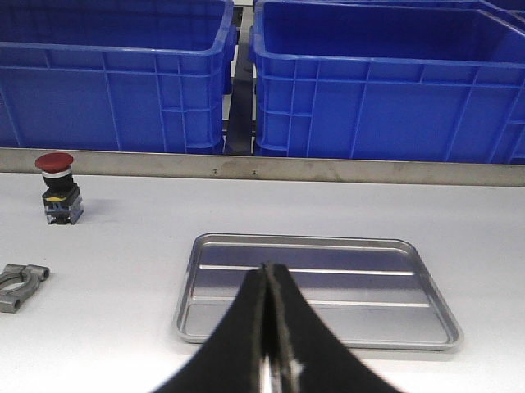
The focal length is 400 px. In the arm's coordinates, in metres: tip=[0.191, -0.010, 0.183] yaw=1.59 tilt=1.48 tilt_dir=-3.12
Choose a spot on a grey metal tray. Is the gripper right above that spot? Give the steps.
Grey metal tray: pixel (371, 288)
Spot straight below the gripper: below the picture
Offset right in the picture ≈ 0.100 m
Offset up in the picture ≈ 0.217 m
Picture right, in the arm's axes = (cos(yaw), sin(yaw)) = (cos(1.59), sin(1.59)) = (-0.019, 1.000)
Picture up, in the arm's axes = (-sin(yaw), cos(yaw)) = (-1.000, -0.019)
Move = offset right · picture right + offset up · picture up = 0.100 · (-0.019, 1.000) + 0.217 · (-1.000, -0.019) = (-0.219, 0.096) m
Target = tip + move = (0.191, -0.010) + (-0.219, 0.096) = (-0.028, 0.086) m
Length of the move = √((-0.219)² + 0.096²) = 0.239 m
Lined up (within 0.02 m)? 0.239 ≥ 0.02, so no
